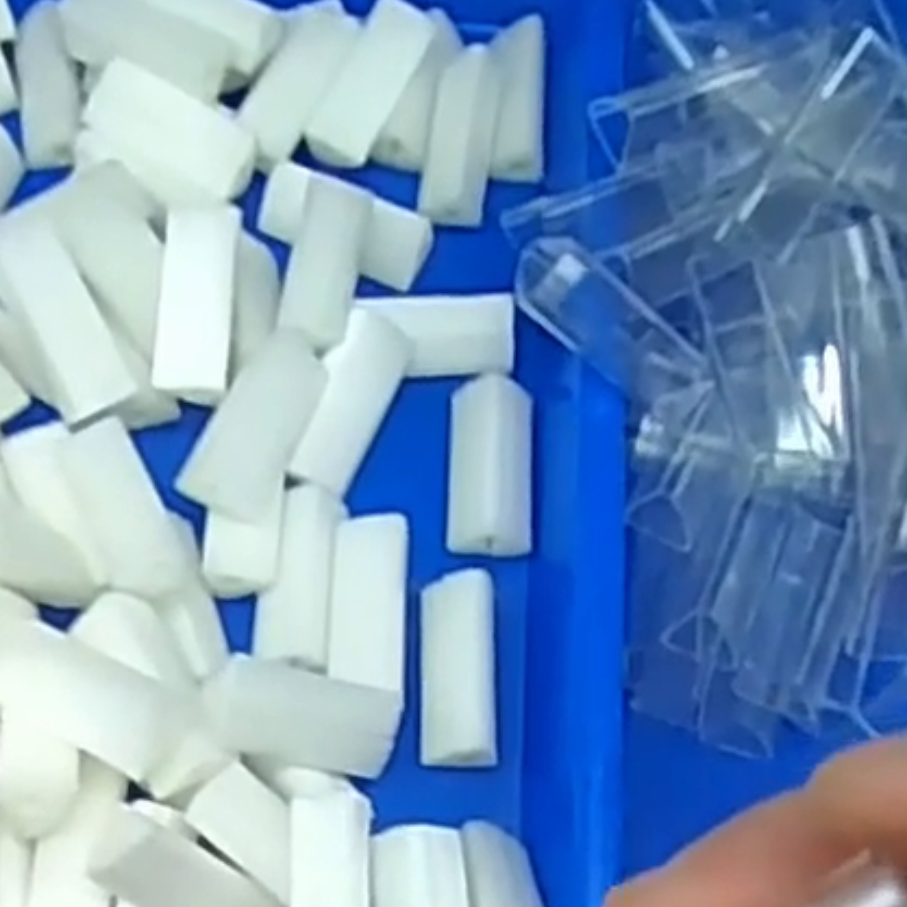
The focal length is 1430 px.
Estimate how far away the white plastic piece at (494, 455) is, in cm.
36.4
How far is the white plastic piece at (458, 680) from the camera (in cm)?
34.2
